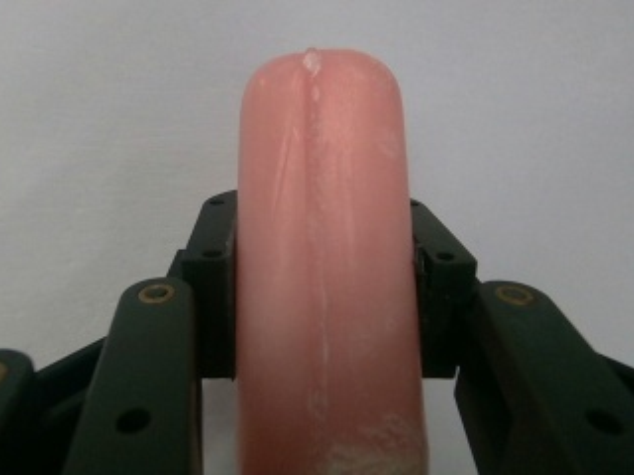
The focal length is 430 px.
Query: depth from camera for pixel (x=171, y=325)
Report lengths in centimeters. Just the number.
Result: 6.7
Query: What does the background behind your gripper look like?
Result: It is a plain, pale whitish-grey surface.
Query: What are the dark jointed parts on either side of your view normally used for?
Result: They are gripper fingers, used for grasping and holding objects.
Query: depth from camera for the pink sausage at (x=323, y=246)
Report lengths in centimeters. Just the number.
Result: 7.5
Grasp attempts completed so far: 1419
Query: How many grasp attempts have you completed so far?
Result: 1419 grasp attempts
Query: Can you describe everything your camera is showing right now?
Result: A smooth pink object with rounded corners and a raised seam down its middle is between the two dark jaws of my gripper. There are some whitish marks on it, mostly near the bottom of the view. Behind it is a plain, pale surface with nothing else on it.
